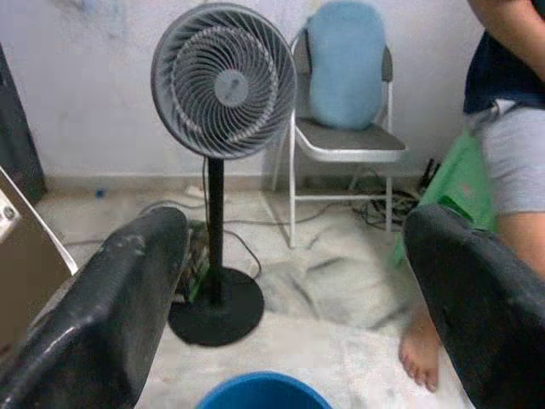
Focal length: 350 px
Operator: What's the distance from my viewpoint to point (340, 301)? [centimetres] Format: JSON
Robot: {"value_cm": 110.9}
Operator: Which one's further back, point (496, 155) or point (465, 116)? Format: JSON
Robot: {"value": "point (465, 116)"}
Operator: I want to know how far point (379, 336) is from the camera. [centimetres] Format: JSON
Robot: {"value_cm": 101.4}
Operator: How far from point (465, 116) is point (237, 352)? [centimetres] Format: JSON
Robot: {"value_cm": 88.9}
